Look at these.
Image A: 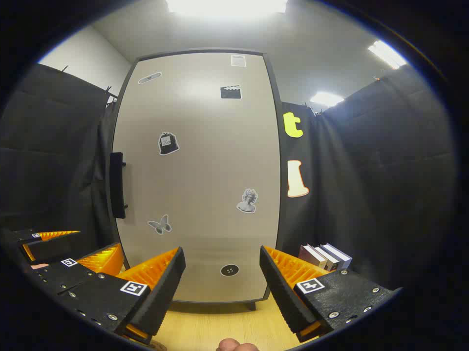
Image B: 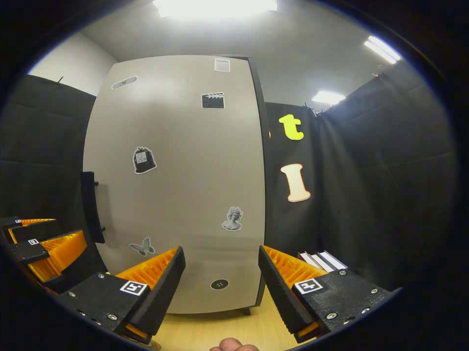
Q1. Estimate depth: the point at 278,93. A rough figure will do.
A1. 1249 mm.

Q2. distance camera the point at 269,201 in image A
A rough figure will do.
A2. 303 mm.

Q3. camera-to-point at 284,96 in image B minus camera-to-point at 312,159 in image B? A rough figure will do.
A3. 190 mm.

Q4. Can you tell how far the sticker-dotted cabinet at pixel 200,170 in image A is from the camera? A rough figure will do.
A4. 289 mm.

